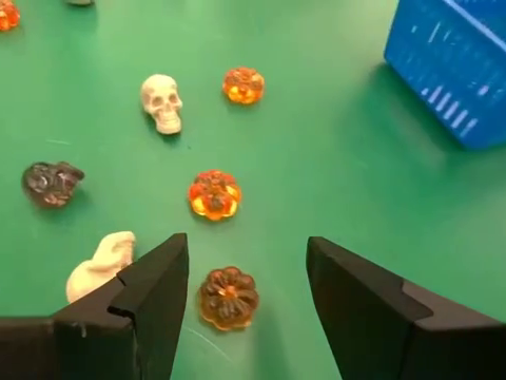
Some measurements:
Carrying the cream skull to the dark trinket means a horizontal move to the left in the frame.
With the orange pumpkin as the reference, the dark trinket lies to the left in the picture.
Toward the cream skull, the orange pumpkin must move in the image in this vertical direction: up.
